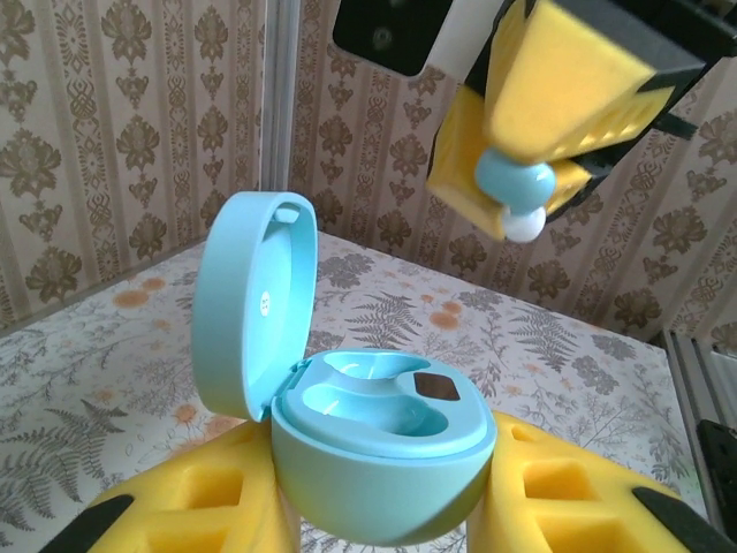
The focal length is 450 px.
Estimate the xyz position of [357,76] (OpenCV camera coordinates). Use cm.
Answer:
(-2.5, -33.3, 74.1)

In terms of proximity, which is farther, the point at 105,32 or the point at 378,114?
the point at 378,114

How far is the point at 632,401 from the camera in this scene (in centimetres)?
53.9

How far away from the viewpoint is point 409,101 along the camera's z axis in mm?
723

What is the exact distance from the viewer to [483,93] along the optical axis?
6.35 inches

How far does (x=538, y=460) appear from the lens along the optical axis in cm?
6.8

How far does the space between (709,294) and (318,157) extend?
671 millimetres

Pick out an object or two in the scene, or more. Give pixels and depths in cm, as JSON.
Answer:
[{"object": "pale teal charging case", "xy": [380, 451], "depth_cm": 6.1}]

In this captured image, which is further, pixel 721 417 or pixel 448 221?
pixel 448 221

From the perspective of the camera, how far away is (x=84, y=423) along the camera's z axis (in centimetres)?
39.6

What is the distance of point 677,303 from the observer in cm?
67.6

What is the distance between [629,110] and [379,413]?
10.4cm

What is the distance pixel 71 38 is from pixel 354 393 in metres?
0.57

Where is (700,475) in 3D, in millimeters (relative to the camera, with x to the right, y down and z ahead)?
(337, 203, 456)

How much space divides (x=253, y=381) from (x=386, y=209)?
0.75m

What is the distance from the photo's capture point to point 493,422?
74 millimetres

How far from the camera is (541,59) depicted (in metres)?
0.11

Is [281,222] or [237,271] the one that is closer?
[237,271]
